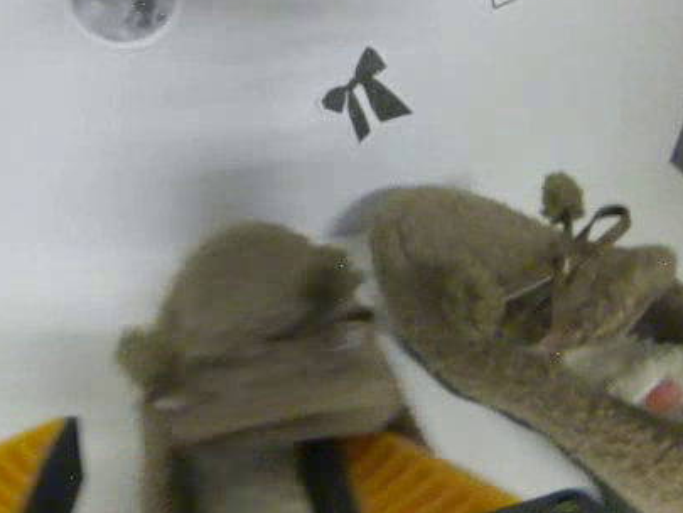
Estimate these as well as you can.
Operator: Report the depth value at the bow seen at (x=363, y=93).
(A) 47 inches
(B) 16 inches
(C) 28 inches
(D) 9 inches
Robot: (D) 9 inches
Operator: Camera-wise, the spot at (x=75, y=32) or the spot at (x=344, y=486), which is closer?
(A) the spot at (x=344, y=486)
(B) the spot at (x=75, y=32)
Robot: (A) the spot at (x=344, y=486)
Operator: Is the spot at (x=505, y=174) less than 20 inches away from where the picture was taken?
(A) Yes
(B) No
Robot: (A) Yes
